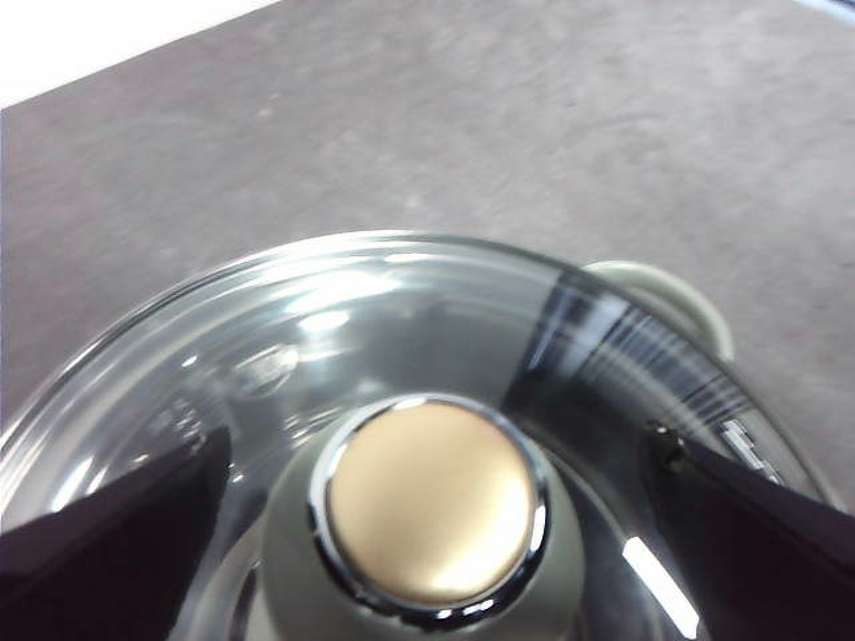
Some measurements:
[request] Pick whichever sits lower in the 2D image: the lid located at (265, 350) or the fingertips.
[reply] The fingertips.
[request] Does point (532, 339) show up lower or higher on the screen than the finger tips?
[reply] Higher.
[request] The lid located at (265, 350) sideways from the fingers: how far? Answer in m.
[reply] Left: 0.061 meters.
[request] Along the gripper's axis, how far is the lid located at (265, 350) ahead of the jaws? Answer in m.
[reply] 0.084 meters.
